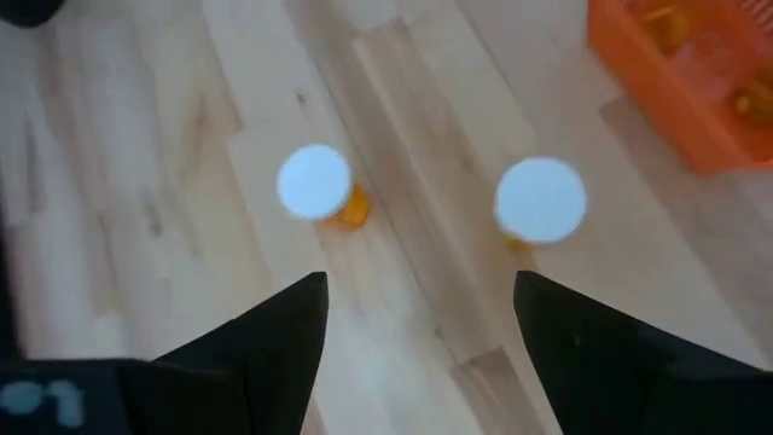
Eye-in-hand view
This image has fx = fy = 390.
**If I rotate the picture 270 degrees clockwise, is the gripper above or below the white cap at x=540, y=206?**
below

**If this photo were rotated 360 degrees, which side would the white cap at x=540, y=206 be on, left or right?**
right

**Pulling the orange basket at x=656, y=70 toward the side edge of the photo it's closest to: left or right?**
right

